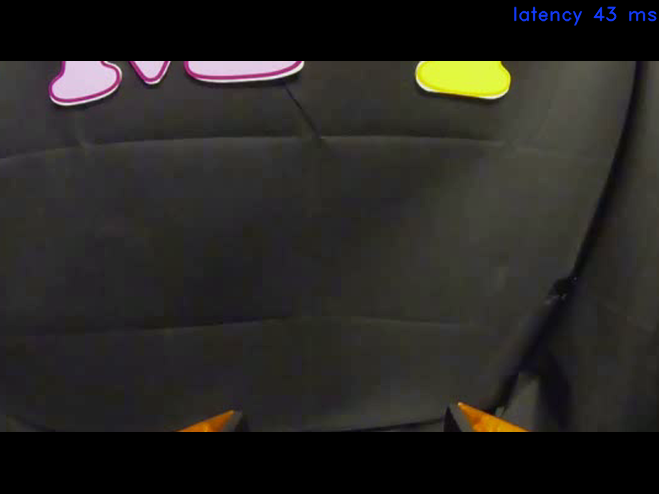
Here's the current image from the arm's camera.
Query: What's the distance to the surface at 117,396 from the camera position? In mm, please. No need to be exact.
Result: 689 mm
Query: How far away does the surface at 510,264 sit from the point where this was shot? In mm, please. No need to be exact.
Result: 659 mm
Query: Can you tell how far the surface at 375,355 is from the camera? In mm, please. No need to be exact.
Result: 716 mm
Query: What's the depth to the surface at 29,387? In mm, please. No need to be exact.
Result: 656 mm
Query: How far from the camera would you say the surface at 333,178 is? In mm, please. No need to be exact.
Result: 549 mm
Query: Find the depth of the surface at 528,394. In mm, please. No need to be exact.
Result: 816 mm
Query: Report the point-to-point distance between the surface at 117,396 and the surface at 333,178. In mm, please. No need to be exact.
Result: 646 mm
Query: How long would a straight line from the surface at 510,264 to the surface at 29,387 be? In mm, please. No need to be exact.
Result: 1033 mm
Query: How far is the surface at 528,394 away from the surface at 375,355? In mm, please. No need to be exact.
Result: 438 mm
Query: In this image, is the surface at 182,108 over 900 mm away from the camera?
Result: no
